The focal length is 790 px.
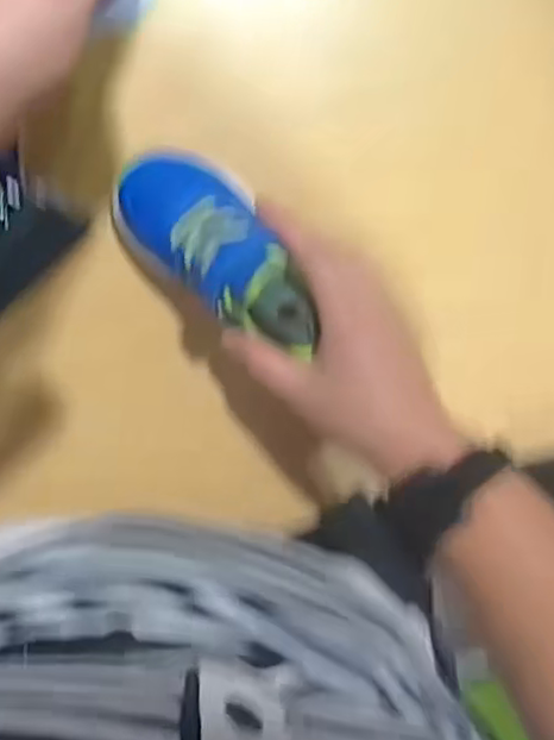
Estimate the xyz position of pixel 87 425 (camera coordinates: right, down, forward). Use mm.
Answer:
(-129, 36, 523)

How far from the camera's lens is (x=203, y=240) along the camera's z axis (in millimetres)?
441

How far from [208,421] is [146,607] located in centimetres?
19.4

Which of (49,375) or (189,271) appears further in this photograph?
(49,375)

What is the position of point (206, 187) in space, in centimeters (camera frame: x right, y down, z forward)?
(-4.3, -10.8, 45.5)

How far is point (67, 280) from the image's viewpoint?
1.648ft

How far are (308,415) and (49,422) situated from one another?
178mm

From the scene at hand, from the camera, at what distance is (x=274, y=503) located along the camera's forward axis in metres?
0.532

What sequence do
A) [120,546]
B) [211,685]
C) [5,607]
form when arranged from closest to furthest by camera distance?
[211,685], [5,607], [120,546]

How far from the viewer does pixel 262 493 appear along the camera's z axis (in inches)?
20.97

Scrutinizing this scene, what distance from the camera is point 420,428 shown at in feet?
1.423

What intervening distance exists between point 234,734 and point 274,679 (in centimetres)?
3.9

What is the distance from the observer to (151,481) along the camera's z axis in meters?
0.533

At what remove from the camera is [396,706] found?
1.223 feet

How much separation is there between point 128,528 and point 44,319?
0.520 feet

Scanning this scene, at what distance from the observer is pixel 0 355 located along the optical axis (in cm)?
49.8

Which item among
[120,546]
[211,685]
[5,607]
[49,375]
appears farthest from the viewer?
[49,375]

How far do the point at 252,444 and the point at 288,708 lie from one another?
30.3 cm

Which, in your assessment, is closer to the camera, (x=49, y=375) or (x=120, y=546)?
(x=120, y=546)

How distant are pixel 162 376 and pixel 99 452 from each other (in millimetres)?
66

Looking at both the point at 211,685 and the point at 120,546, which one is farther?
the point at 120,546

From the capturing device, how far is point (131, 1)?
1.056ft

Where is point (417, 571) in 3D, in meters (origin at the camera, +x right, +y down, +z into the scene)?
(0.075, 0.111, 0.464)
